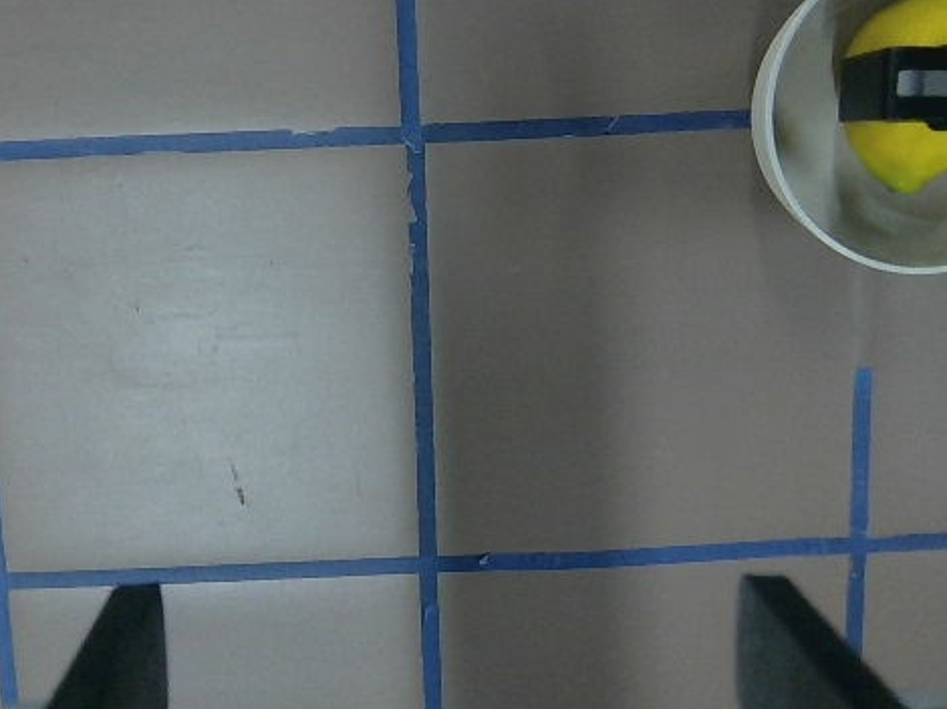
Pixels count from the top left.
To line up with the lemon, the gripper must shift right.
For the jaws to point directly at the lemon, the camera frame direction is up.
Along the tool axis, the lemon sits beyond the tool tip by 11 in.
